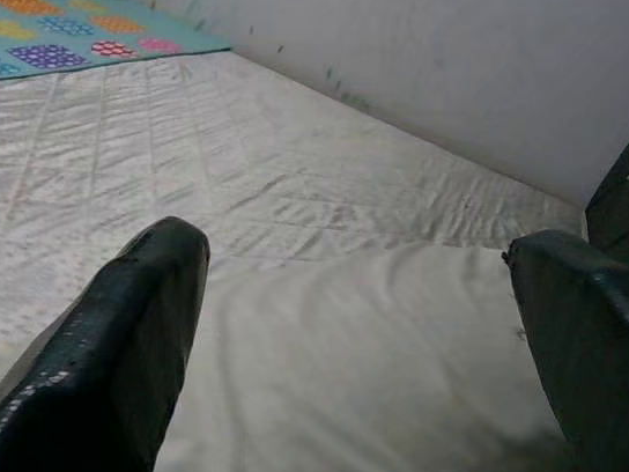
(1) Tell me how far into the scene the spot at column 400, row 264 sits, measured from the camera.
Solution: The spot at column 400, row 264 is at a depth of 0.523 metres.
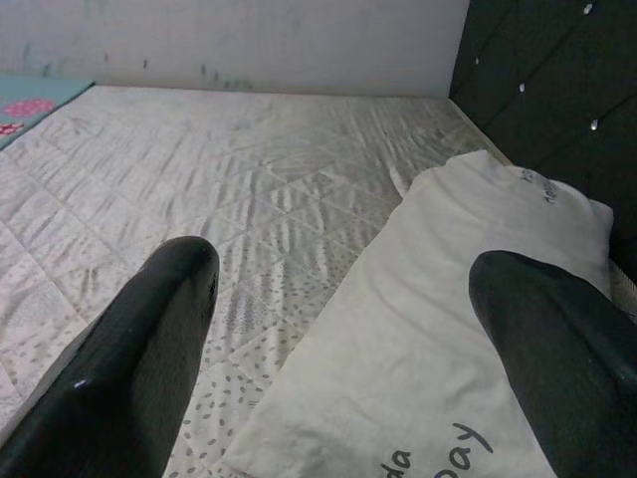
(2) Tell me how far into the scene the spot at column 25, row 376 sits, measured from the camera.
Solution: The spot at column 25, row 376 is at a depth of 0.467 metres.
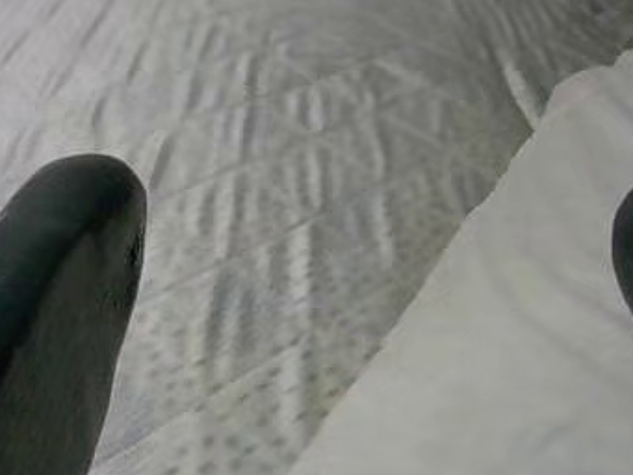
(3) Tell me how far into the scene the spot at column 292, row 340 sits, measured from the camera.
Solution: The spot at column 292, row 340 is at a depth of 0.556 metres.
